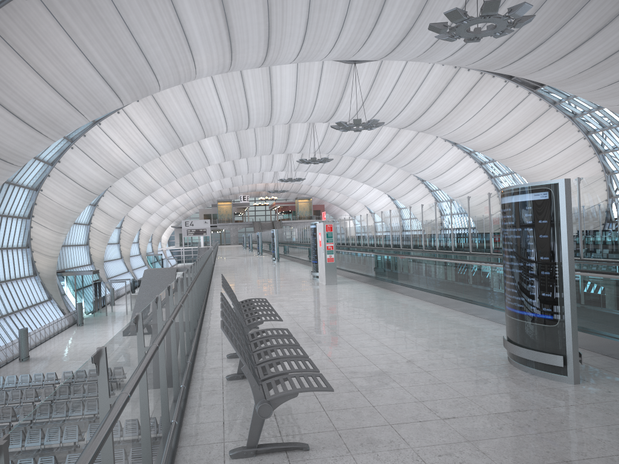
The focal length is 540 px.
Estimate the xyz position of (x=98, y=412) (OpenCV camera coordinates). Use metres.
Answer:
(-0.80, 0.68, 2.03)

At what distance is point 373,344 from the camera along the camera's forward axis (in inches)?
276

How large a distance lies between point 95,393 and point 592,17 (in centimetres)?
3161

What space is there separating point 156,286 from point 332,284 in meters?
13.9

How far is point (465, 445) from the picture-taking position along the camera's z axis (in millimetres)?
3621

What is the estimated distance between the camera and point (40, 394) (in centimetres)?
2336

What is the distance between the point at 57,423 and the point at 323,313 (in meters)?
8.50

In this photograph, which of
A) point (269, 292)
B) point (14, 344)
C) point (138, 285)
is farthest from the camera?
point (138, 285)

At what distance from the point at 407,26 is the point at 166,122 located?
839 inches

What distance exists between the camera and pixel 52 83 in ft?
78.0

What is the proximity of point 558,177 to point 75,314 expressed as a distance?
44.6 metres

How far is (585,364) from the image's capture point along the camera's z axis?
5556 mm

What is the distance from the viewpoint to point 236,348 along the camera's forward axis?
135 inches

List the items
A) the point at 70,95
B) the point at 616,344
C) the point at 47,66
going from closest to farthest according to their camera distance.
the point at 616,344 < the point at 47,66 < the point at 70,95

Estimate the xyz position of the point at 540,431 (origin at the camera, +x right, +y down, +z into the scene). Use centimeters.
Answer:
(165, 142, 382)

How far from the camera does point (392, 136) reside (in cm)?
6235

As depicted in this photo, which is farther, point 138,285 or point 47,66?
point 138,285

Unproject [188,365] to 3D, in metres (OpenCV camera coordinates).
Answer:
(-1.29, 1.42, 5.72)

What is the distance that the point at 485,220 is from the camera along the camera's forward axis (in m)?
11.7

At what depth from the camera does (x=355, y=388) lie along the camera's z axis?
16.6 feet

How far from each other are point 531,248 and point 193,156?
190 feet

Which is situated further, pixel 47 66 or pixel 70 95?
pixel 70 95

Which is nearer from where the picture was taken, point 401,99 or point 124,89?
point 124,89
